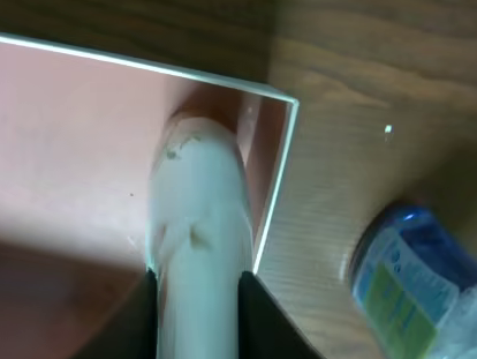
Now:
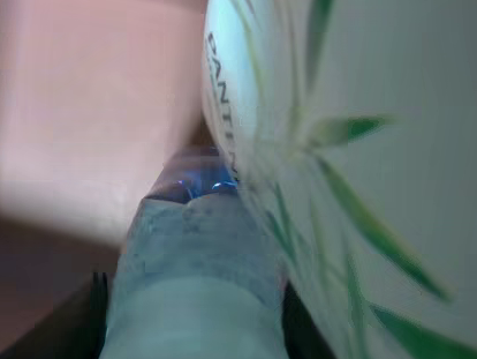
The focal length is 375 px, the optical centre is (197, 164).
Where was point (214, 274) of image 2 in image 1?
moved
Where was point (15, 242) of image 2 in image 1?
[9, 262]
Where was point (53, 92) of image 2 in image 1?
[30, 136]
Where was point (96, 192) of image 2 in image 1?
[75, 218]
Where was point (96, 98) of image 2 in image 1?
[68, 140]
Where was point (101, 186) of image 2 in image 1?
[79, 213]
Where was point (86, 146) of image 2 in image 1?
[63, 180]
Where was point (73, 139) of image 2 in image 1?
[51, 174]
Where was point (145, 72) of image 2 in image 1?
[109, 116]
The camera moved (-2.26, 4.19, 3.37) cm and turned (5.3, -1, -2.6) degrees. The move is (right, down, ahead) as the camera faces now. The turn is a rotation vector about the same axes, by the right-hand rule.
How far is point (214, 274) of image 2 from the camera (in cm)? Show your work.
Match in image 1: it moved, so can't triangulate
Depth ≈ 7.8 cm
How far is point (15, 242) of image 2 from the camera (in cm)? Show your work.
Match in image 1: (9, 262)
Lens distortion: small
Corrected for the turn = (9, 262) rotated by (-5.3, 1, 2.6) degrees = (7, 290)
Shift in y = 290 - 242 = 48 px
Pixels from centre = 290 - 164 = 126 px
Depth = (focal length × move down - pixels from centre × move ahead) / shift = (375 × 4.19 - 126 × 3.37) / 48 = (1571.25 - 424.62) / 48 = 1146.63 / 48 = 23.9 cm
